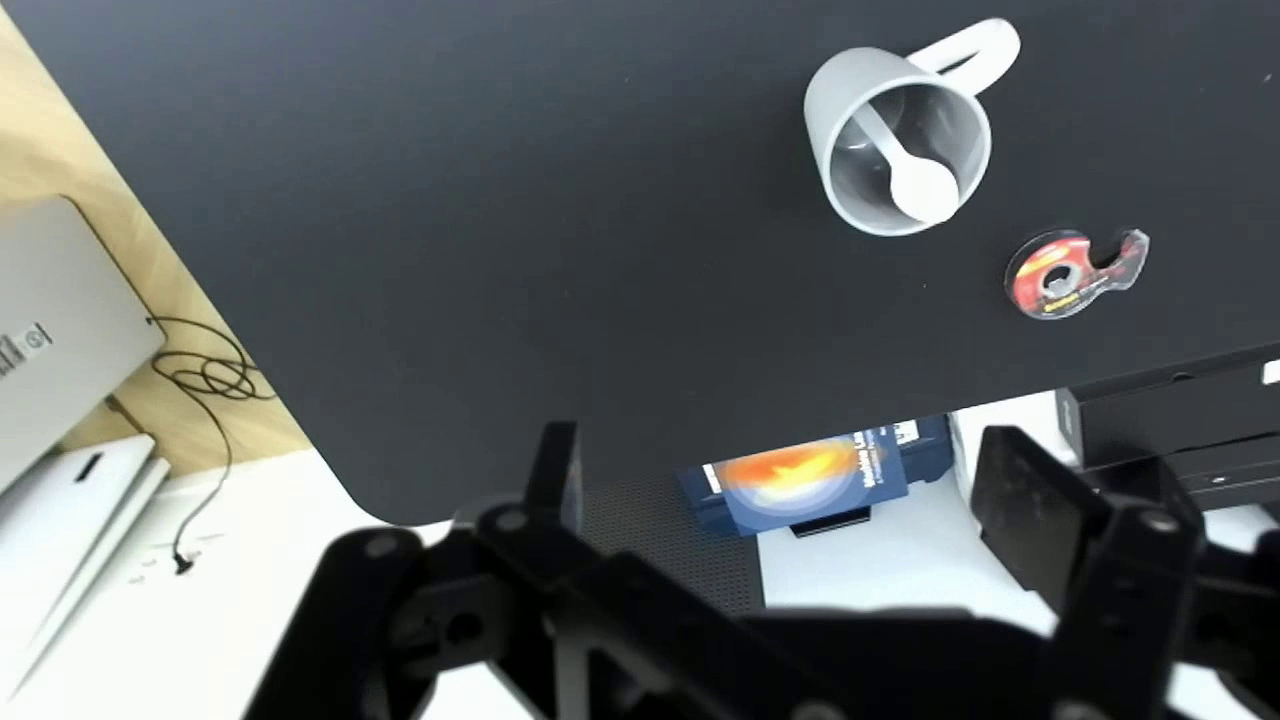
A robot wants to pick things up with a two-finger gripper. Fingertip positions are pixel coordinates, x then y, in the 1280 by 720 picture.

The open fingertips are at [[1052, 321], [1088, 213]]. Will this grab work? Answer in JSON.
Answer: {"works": true}

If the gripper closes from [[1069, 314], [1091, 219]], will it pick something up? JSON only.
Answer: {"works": true}

